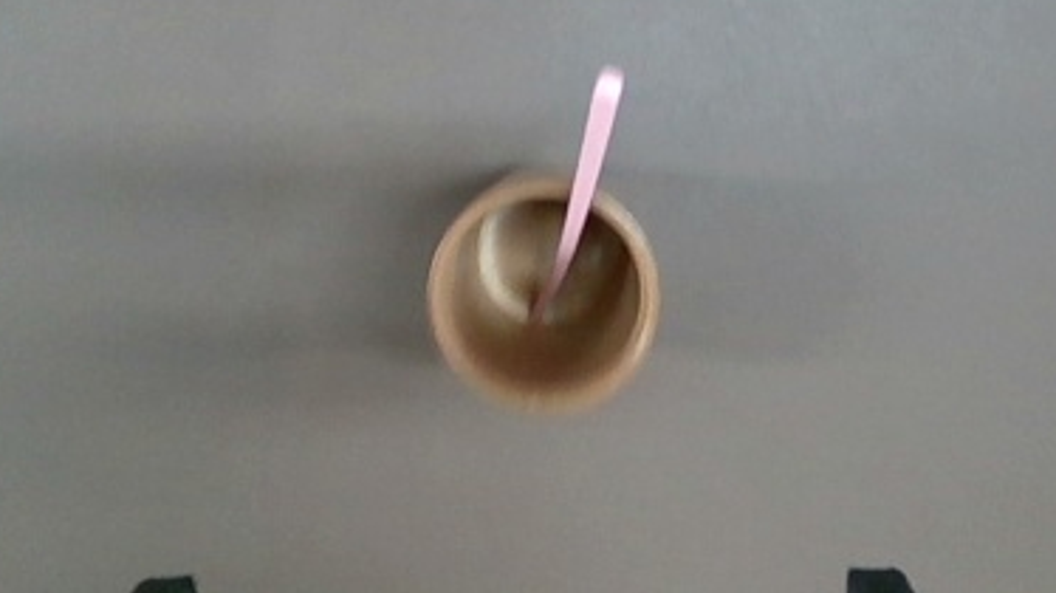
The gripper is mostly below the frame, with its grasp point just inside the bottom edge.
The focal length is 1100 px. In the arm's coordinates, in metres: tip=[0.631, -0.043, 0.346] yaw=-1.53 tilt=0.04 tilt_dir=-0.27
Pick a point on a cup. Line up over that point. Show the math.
Cup: at (563, 360)
Going straight down, the gripper lands at: (557, 278)
Offset right in the picture ~ 0.003 m
Offset up in the picture ~ -0.029 m
Picture right, in the arm's axes = (cos(yaw), sin(yaw)) = (cos(-1.53), sin(-1.53)) = (0.041, -0.999)
Picture up, in the arm's axes = (-sin(yaw), cos(yaw)) = (0.999, 0.041)
Move = offset right * picture right + offset up * picture up = 0.003 * (0.041, -0.999) + (-0.029) * (0.999, 0.041) = (-0.029, -0.004) m
Target = tip + move = (0.631, -0.043) + (-0.029, -0.004) = (0.602, -0.047) m
Length of the move = sqrt((-0.029)**2 + (-0.004)**2) = 0.029 m
Lined up already (within 0.02 m)? 0.029 >= 0.02, so no
